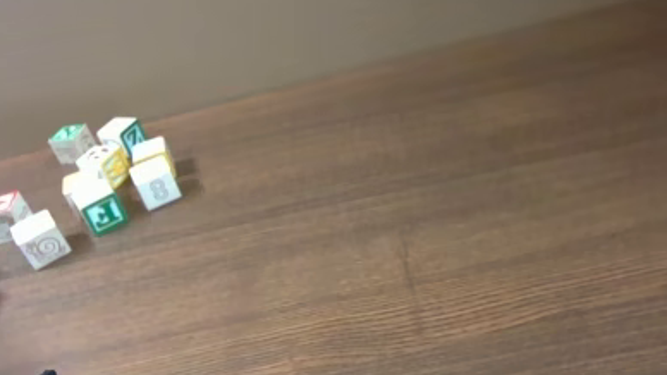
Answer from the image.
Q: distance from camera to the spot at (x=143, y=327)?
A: 352 millimetres
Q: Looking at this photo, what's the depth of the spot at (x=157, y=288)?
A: 381 millimetres
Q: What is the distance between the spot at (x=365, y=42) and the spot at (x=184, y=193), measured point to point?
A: 264 millimetres
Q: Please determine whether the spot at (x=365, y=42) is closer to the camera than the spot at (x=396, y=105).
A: no
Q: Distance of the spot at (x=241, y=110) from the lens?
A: 589 millimetres
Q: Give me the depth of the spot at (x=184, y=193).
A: 477 millimetres
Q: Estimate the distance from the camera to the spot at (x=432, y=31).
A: 612 millimetres
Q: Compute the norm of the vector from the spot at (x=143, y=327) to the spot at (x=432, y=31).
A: 432 millimetres
